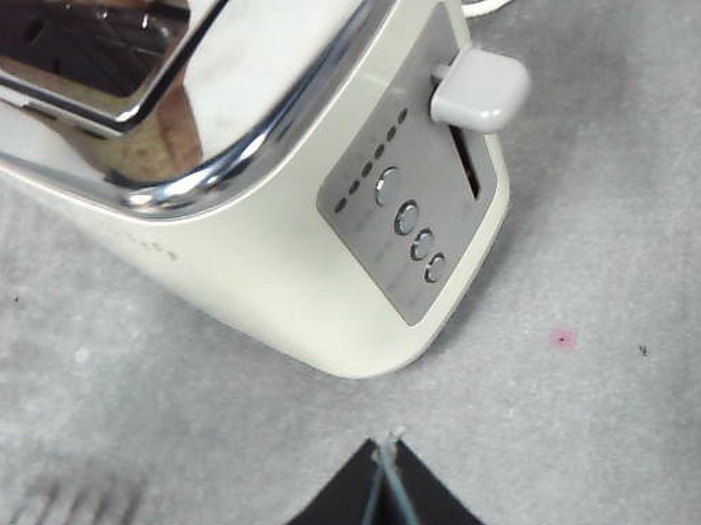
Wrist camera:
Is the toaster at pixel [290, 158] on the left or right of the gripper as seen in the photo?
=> Left.
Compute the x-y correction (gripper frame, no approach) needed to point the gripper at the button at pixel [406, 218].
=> Right by 0.5 centimeters, up by 2.6 centimeters.
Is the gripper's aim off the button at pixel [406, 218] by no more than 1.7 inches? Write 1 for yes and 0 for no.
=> 1
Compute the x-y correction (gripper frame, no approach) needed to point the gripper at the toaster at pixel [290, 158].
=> Left by 3.0 centimeters, up by 5.3 centimeters.
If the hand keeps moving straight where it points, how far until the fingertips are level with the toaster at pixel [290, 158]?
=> 7.1 centimeters.
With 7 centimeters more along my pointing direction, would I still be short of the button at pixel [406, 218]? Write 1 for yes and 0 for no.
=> 1
